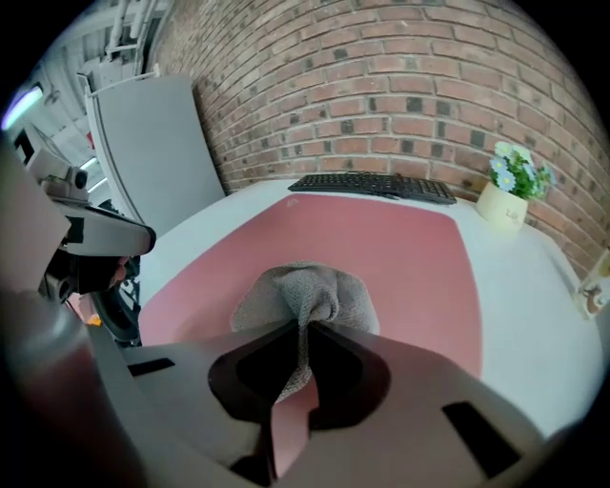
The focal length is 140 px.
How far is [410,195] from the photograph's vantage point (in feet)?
0.884

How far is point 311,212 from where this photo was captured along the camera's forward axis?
288 millimetres

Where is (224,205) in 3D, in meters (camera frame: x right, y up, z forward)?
(-0.289, 0.151, 0.460)

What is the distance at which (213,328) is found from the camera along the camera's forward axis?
0.125 m

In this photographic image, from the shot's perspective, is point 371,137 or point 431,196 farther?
point 371,137

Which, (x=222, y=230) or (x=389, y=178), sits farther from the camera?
(x=389, y=178)

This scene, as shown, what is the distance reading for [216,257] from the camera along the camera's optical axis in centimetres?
22.1

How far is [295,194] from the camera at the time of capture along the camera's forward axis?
385 mm

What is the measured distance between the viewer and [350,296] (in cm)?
11.2

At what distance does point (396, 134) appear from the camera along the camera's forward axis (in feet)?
0.975

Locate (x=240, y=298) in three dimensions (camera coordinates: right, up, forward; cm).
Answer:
(-7.4, -5.8, 15.1)

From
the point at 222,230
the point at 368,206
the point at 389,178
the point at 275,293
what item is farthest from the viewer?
the point at 389,178

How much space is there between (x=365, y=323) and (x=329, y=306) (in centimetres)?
3.8

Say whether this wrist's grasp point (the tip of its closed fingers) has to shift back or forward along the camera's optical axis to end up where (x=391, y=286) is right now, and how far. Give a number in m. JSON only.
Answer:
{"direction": "forward", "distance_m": 0.027}

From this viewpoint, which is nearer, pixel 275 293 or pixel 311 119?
pixel 275 293

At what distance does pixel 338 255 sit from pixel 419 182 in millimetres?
324

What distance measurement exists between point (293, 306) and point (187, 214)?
87.1 centimetres

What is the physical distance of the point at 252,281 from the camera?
170 mm

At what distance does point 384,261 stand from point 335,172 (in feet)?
1.369

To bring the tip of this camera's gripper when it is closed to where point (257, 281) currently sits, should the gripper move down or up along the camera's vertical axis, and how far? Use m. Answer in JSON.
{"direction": "up", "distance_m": 0.022}

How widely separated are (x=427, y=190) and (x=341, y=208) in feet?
0.697

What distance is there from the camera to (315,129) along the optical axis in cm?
40.2

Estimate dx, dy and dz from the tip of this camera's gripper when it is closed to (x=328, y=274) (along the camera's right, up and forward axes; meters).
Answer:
(0.026, 0.031, 0.014)

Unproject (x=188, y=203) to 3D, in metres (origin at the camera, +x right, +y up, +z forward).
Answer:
(-0.643, 0.243, 0.639)

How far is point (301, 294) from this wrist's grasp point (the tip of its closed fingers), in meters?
0.017

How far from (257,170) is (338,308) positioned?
29.18 inches

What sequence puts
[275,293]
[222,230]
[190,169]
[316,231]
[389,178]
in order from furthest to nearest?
[190,169]
[389,178]
[222,230]
[316,231]
[275,293]
